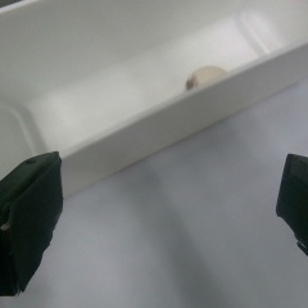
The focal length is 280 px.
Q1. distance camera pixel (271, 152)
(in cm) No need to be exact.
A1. 24

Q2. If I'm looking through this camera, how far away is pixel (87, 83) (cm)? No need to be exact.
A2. 25

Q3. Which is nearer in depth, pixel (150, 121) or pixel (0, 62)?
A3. pixel (150, 121)

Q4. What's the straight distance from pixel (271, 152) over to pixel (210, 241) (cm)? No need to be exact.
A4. 9

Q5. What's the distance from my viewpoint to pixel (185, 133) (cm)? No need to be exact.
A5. 22

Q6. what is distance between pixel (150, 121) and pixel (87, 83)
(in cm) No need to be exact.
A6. 12

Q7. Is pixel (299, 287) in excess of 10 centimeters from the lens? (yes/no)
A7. Yes

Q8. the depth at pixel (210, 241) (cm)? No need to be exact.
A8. 21

